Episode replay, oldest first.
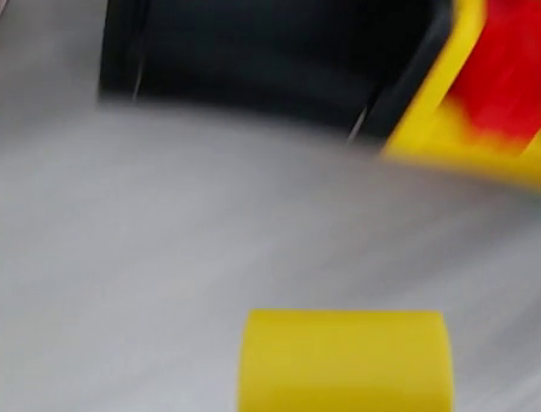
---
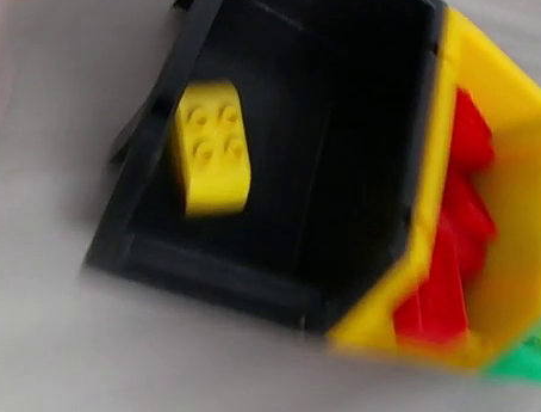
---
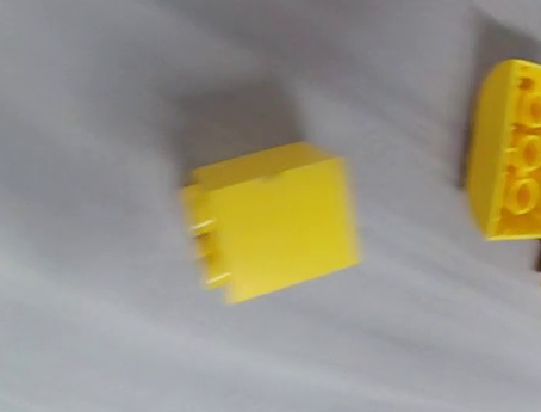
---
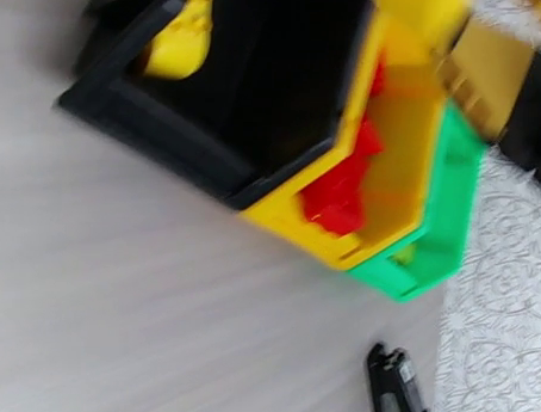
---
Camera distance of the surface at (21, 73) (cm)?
19.4
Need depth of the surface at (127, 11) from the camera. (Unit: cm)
19.5
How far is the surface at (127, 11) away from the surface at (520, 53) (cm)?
18.3
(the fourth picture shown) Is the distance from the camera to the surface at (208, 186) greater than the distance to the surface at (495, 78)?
Yes
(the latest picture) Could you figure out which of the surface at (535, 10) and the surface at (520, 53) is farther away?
surface at (520, 53)
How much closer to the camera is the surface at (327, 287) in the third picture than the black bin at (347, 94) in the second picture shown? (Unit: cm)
9.8
